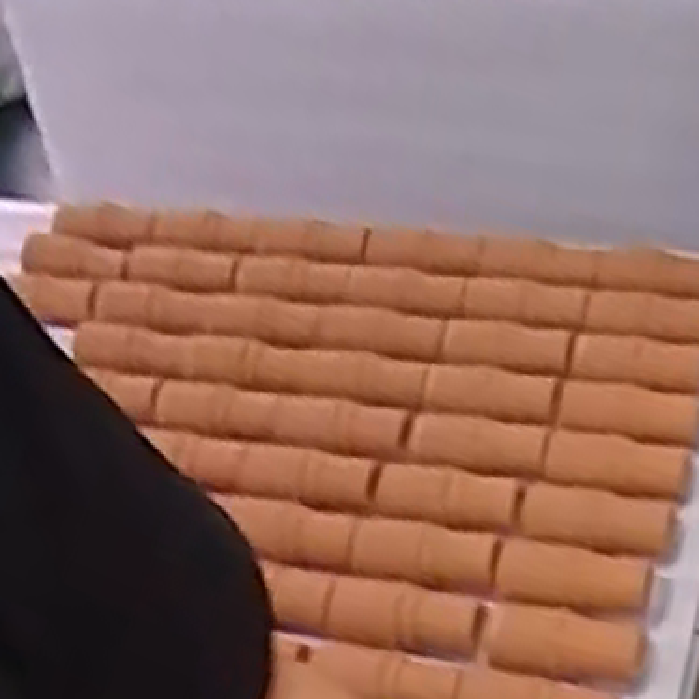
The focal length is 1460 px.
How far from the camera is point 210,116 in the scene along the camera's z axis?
87.6cm

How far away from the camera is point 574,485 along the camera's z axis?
1.883 feet

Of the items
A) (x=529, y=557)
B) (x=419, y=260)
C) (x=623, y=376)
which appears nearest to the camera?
(x=529, y=557)

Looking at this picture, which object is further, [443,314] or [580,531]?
[443,314]

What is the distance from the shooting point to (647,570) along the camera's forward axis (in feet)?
1.794

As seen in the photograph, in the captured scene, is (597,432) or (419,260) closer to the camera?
(597,432)

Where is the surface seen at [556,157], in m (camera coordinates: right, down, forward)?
(0.110, -0.102, 0.779)

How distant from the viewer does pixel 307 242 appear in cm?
71.3

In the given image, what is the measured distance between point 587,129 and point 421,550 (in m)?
0.288

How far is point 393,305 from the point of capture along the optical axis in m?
0.673

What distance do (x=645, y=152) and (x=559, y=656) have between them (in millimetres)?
320

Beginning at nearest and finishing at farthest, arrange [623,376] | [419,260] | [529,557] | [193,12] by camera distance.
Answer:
1. [529,557]
2. [623,376]
3. [419,260]
4. [193,12]

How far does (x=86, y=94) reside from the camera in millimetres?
904

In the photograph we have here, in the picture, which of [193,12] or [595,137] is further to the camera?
[193,12]

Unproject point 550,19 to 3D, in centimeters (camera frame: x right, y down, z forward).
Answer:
(10.2, -16.5, 74.2)

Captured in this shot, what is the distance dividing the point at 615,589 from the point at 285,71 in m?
0.408

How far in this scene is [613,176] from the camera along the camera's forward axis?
30.02 inches

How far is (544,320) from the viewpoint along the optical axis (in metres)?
0.647

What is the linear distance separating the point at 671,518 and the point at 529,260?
16.9cm

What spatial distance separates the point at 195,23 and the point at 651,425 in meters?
0.394

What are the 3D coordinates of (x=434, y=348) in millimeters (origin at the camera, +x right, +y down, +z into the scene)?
(38, 0, 649)

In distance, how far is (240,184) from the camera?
0.895 m

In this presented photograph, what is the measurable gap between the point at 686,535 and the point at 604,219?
0.874 feet
